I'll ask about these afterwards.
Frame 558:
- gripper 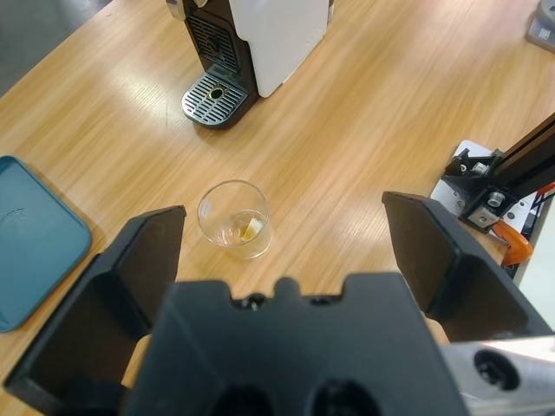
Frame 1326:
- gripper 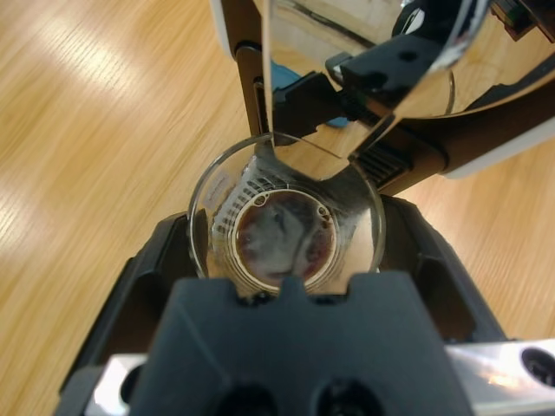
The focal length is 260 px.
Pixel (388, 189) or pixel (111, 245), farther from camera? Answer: Pixel (111, 245).
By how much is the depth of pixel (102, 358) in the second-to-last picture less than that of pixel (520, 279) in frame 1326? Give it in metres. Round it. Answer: 0.14 m.
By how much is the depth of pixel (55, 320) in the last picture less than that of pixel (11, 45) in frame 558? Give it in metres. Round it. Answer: 1.40 m.
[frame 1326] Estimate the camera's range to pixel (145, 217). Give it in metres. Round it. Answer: Around 0.20 m.
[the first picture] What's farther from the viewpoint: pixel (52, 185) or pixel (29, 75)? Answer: Pixel (29, 75).
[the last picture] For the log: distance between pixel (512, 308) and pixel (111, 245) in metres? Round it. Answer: Around 0.32 m.
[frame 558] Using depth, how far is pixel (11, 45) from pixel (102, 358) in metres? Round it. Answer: Around 2.61 m.
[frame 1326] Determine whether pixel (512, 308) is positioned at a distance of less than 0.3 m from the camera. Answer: Yes.
